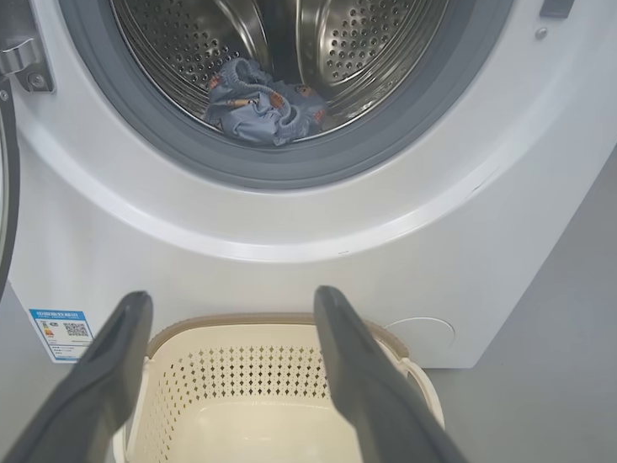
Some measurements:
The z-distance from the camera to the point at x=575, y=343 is 619 mm.
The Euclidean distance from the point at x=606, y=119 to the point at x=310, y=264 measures 242 mm.
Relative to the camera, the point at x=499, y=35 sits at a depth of 313 mm.
